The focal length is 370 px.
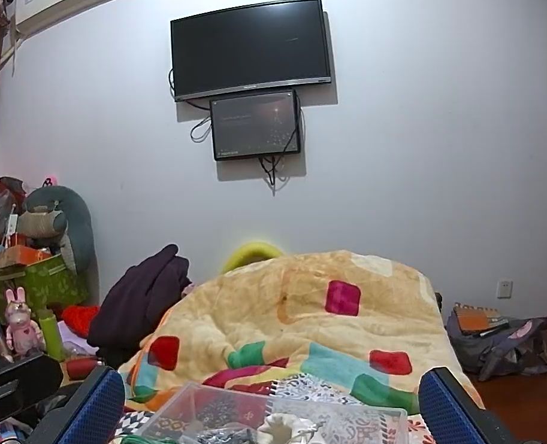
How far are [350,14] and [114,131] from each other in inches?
51.61

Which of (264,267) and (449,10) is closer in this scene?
(264,267)

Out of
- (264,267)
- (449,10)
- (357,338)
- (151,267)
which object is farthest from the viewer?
(449,10)

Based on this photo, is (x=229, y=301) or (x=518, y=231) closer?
(x=229, y=301)

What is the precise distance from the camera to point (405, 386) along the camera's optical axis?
575 millimetres

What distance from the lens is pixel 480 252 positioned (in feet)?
5.344

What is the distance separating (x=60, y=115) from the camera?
71.55 inches

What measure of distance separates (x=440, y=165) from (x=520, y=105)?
22.42 inches

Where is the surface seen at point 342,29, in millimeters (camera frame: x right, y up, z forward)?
(323, 918, 1562)

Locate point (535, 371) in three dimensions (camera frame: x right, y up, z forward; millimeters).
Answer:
(1151, -606, 1217)

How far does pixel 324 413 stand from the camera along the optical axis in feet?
1.271

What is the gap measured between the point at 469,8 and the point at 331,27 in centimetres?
73.1

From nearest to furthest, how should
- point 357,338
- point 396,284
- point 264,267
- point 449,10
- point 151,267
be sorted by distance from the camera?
point 357,338 → point 396,284 → point 264,267 → point 151,267 → point 449,10

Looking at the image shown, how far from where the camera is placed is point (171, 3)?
65.04 inches

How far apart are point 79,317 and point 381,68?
5.377 ft

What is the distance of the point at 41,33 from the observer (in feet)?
5.807

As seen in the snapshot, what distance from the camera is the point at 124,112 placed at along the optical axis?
1766mm

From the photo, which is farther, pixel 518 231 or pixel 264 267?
pixel 518 231

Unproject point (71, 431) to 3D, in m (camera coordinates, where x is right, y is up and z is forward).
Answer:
(-0.051, -0.051, 0.072)

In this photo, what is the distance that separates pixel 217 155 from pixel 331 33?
795 mm

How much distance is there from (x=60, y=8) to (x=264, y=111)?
4.688 feet

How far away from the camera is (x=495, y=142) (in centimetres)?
153.5

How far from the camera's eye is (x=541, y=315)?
5.300 feet
